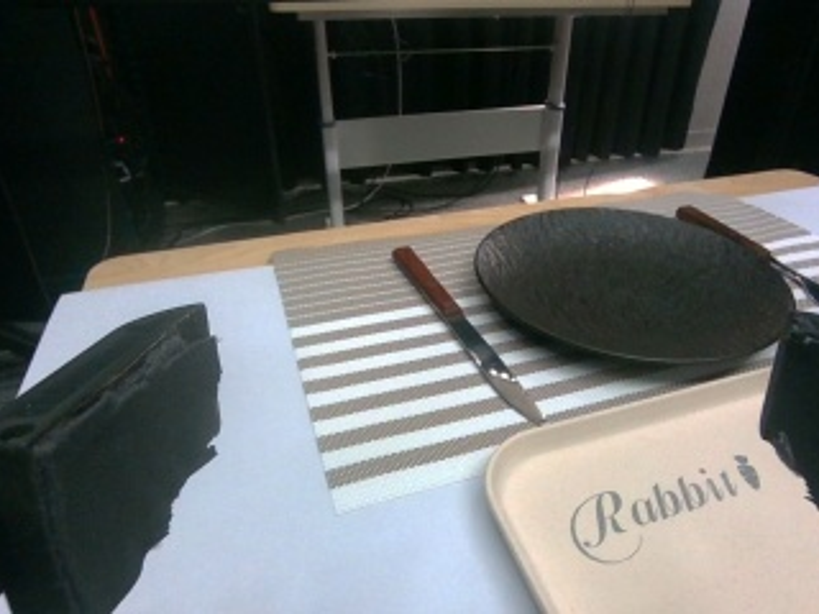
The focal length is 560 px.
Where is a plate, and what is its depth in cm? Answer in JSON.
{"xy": [623, 282], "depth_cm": 39.3}
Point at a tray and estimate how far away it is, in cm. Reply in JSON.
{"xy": [659, 518], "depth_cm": 23.7}
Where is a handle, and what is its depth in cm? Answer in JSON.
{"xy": [413, 267], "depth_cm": 41.0}
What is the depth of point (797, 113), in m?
1.376
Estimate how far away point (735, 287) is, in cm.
37.8
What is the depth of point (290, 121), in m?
2.077
